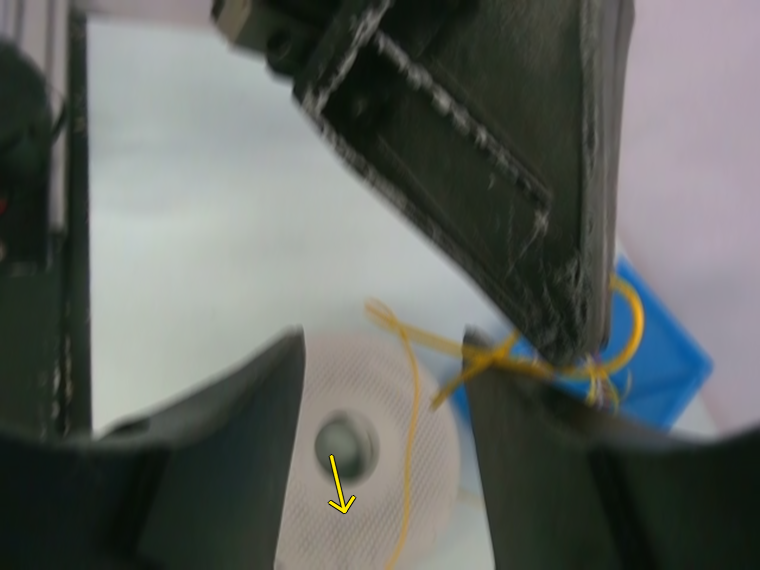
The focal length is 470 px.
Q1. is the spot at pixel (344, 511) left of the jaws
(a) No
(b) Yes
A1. (b) Yes

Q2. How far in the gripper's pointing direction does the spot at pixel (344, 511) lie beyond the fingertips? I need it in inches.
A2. 0.3 in

